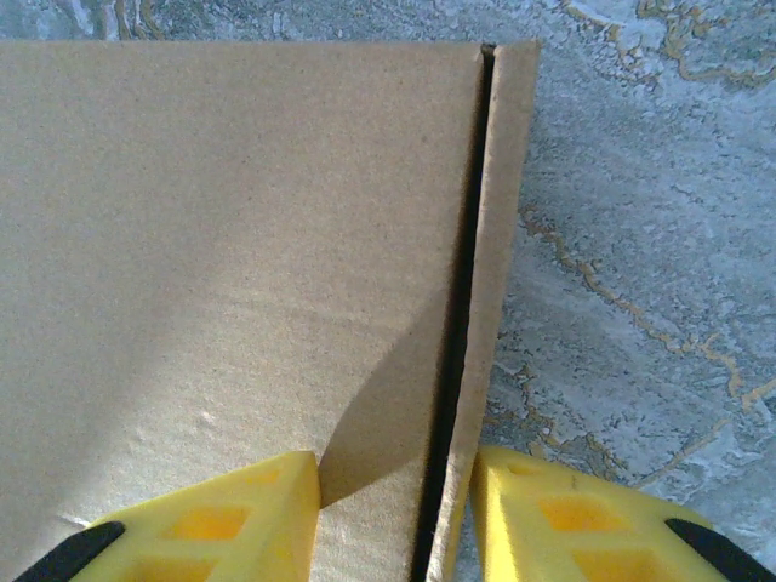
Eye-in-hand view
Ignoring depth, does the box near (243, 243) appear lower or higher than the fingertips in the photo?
Higher.
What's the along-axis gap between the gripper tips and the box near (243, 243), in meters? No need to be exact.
0.04 meters.
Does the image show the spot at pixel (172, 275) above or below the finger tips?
Above.
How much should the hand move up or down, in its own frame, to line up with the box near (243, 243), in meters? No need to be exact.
Up by 0.03 meters.
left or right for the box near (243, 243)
Left.
